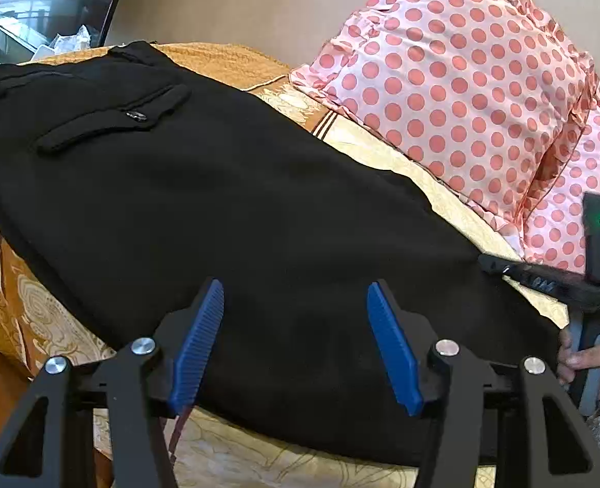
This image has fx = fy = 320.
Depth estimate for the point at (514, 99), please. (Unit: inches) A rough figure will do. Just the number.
16
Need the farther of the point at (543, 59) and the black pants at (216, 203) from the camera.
point at (543, 59)
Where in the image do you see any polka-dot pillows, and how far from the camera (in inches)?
(462, 80), 16 inches
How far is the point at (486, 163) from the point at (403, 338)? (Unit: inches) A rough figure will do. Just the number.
19
